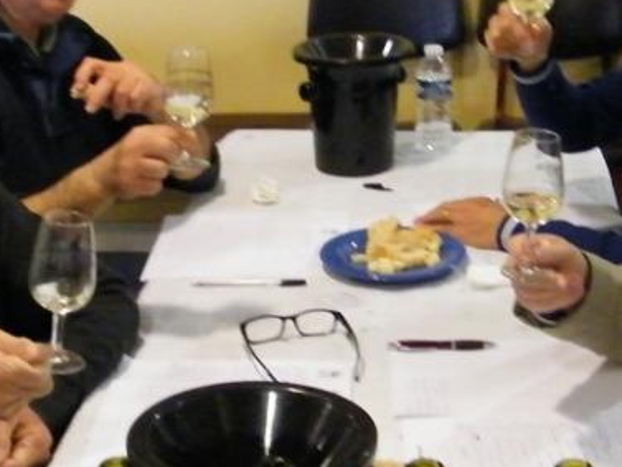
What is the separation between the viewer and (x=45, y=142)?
2.51m

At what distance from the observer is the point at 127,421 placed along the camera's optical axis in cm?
169

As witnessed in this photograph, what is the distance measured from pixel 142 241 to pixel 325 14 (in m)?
1.11

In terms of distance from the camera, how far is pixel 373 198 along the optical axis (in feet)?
8.44

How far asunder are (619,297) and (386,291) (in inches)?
18.4

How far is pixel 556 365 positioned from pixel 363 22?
2.51 m

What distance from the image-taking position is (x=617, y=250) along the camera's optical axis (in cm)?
209

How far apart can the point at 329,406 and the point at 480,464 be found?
34 cm

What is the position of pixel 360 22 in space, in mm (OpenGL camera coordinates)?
(164, 696, -4134)

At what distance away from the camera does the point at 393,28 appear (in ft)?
13.6

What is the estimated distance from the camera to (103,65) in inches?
99.9

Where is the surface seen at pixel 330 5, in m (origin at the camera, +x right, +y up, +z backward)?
(0.07, 0.75, -4.15)

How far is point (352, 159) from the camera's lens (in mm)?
2714

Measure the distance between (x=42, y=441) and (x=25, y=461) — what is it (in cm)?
3

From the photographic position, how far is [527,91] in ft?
8.98

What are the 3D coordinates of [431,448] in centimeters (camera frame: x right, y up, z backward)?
(15, -27, -159)

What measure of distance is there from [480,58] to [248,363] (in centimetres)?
271

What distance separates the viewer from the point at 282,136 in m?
3.09
